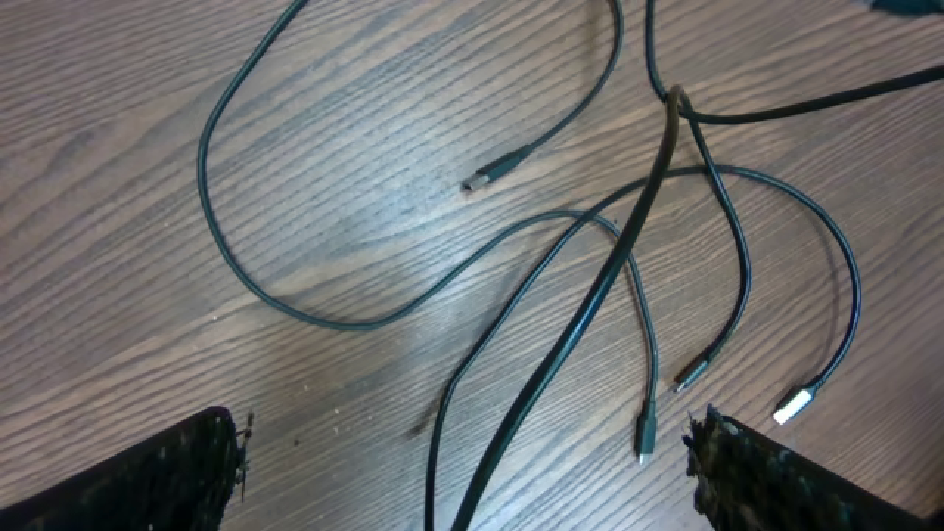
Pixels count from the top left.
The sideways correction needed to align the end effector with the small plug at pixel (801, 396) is 23 centimetres to the right.
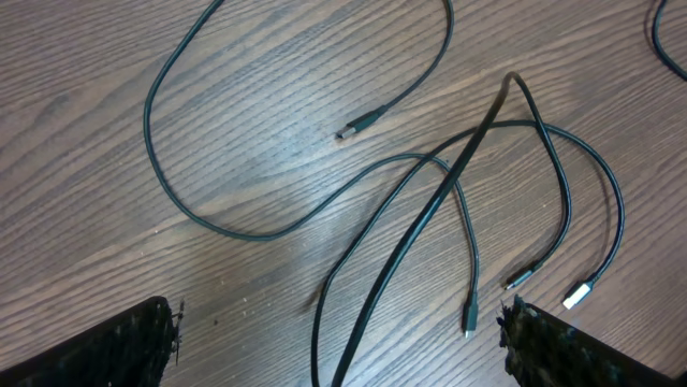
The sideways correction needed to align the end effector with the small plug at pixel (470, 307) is 11 centimetres to the right.
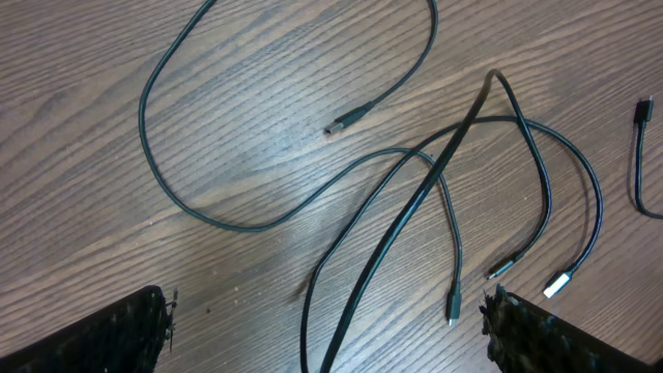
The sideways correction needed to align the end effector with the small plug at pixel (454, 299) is 11 centimetres to the right.
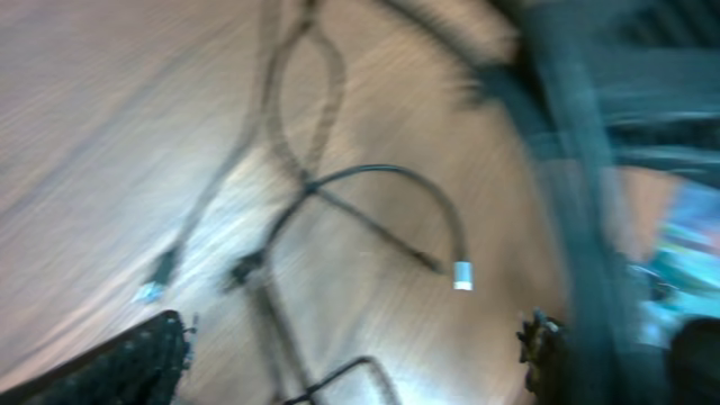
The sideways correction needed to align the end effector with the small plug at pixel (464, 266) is 11 centimetres to the right.
